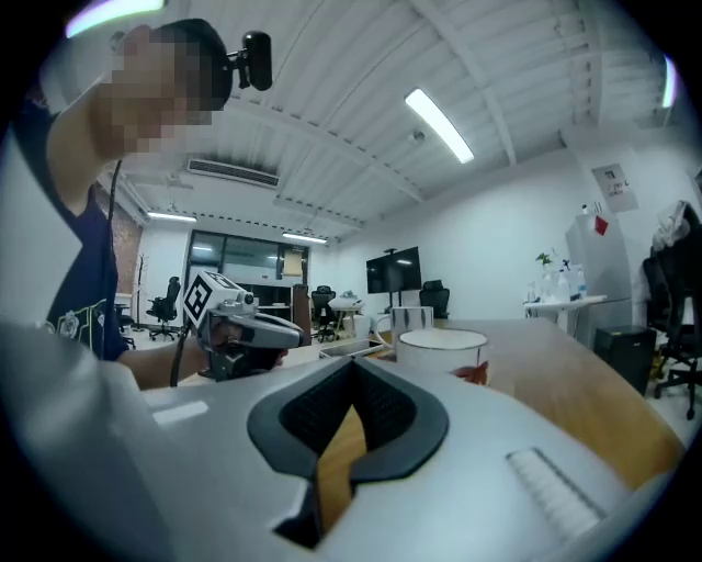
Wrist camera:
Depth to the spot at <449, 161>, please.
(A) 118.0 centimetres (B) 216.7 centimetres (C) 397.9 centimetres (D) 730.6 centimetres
(B)
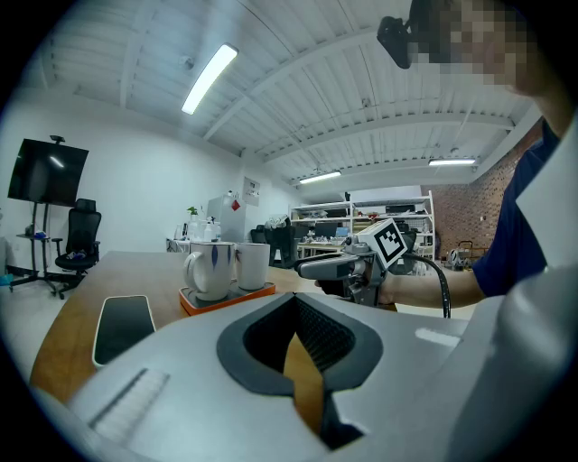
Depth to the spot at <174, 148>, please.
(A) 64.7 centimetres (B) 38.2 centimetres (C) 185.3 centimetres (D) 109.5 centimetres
(C)
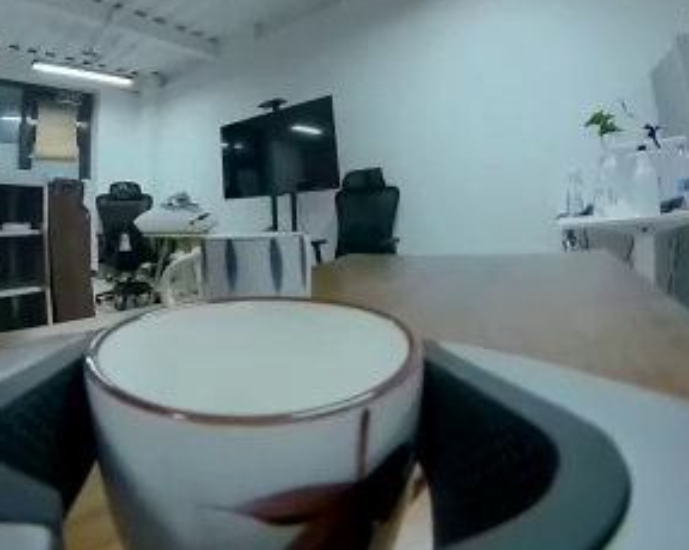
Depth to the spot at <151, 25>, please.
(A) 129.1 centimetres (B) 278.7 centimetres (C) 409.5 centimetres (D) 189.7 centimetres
(B)
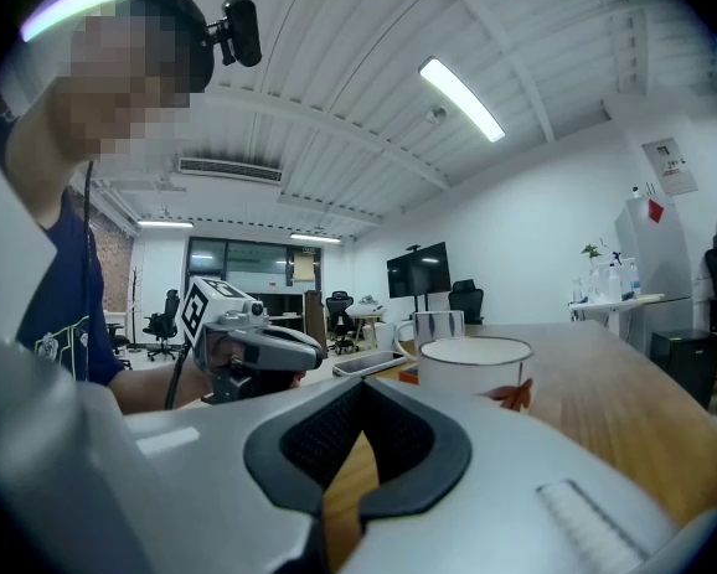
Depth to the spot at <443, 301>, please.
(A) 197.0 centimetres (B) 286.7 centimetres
(B)
